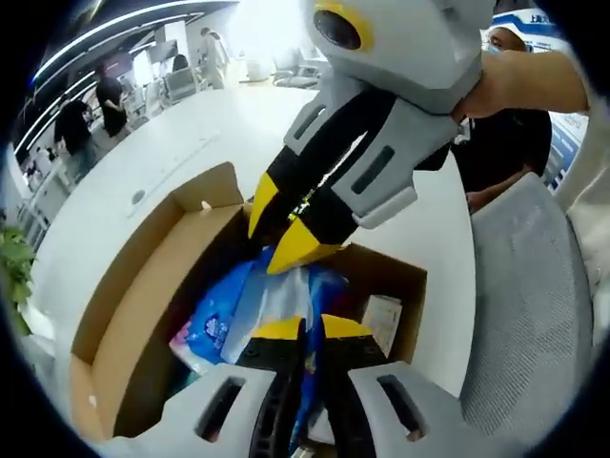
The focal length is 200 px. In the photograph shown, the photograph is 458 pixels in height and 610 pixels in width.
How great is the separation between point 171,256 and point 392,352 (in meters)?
0.21

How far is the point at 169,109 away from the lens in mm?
664

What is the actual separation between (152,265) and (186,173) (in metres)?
0.22

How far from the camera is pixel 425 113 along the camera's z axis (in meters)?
0.07

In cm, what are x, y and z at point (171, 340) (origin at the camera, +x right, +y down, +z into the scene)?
(-10.5, 8.3, 10.4)

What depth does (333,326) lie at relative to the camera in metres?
0.09

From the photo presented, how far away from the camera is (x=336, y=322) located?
95 mm

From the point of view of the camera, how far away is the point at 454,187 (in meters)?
0.32

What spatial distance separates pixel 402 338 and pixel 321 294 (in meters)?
0.07

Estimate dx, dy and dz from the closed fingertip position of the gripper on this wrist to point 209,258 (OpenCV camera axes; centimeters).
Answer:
(-7.4, -2.8, 1.1)

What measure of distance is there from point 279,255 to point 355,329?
59 millimetres

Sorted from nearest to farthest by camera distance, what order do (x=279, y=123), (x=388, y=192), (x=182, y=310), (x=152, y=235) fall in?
(x=388, y=192) < (x=182, y=310) < (x=152, y=235) < (x=279, y=123)

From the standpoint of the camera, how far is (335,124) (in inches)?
4.05

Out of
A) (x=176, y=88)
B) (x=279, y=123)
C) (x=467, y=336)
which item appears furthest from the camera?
(x=176, y=88)

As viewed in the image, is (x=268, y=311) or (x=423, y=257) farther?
(x=423, y=257)

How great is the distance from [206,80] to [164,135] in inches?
112.61

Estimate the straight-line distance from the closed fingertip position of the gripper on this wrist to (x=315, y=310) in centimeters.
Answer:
0.7

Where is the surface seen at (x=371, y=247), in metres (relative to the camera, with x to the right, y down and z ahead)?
(0.072, 0.025, 0.239)

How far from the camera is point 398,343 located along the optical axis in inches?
4.51

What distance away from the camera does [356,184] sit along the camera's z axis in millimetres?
88

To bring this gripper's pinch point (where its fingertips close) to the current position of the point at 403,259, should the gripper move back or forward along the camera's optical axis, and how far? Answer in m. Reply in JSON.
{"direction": "forward", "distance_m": 0.105}

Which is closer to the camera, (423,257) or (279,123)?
(423,257)

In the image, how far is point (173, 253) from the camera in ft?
0.52

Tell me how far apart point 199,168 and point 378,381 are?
1.342ft

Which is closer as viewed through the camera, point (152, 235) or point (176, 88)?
point (152, 235)

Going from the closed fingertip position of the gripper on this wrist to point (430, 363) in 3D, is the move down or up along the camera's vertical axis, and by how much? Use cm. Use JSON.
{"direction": "down", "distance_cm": 9.4}

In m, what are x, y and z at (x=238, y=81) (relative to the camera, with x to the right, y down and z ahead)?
(-1.577, -3.115, 3.265)
